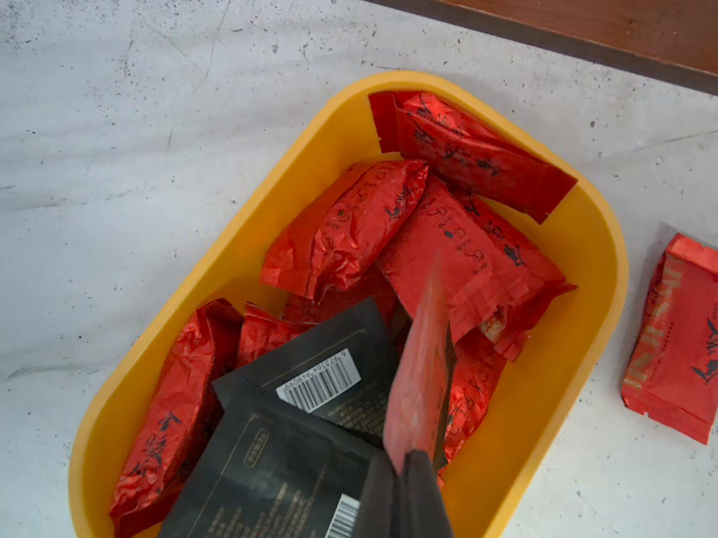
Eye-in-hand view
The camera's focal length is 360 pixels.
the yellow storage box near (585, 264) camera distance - 16.9 cm
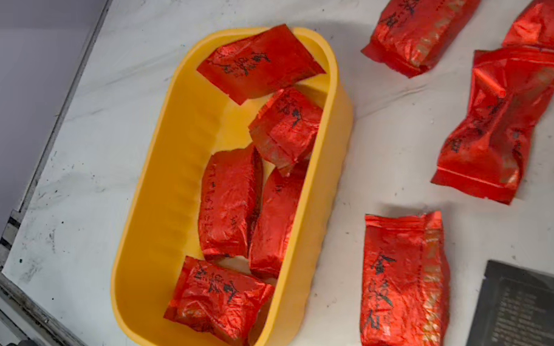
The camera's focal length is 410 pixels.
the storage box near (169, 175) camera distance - 37.8 cm
